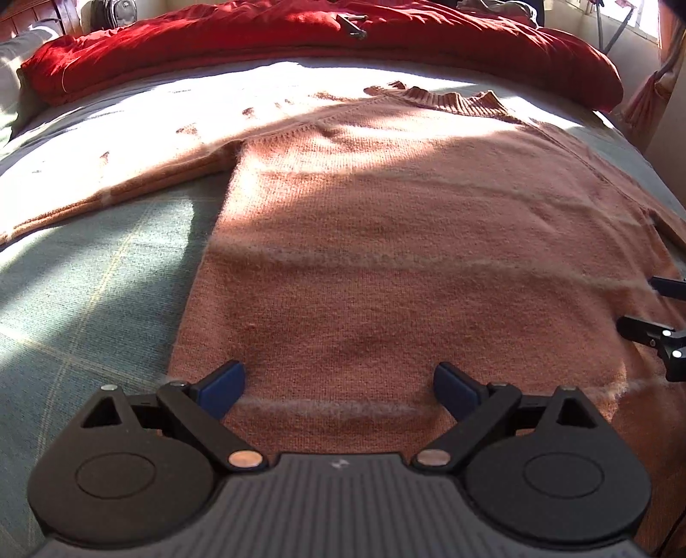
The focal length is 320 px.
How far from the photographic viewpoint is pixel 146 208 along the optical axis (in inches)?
8.72

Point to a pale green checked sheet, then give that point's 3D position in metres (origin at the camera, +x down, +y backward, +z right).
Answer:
[86,274], at (-0.011, -0.181, -0.186)

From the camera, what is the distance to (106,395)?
0.075 meters

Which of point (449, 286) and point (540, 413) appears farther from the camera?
point (449, 286)

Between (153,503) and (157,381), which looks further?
(157,381)

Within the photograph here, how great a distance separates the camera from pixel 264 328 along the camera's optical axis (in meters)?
0.160

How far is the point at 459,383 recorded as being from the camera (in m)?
0.112

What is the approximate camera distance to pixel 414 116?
32.0cm

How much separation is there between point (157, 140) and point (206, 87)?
208mm

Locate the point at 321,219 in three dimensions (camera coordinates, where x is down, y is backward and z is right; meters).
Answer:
(-0.045, -0.203, -0.011)

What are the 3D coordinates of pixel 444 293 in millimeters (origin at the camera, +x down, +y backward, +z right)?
(2, -176, 60)

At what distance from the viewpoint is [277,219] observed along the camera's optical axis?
0.202 metres

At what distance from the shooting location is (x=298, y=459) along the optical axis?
0.197 feet

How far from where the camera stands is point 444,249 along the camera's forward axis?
19.3cm

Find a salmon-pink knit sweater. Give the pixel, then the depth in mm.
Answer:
(386, 240), 196 mm

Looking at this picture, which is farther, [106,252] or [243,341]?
[106,252]

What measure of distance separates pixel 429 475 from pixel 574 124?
68.7cm

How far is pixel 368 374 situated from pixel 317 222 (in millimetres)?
103

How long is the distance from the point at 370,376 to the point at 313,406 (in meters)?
0.031
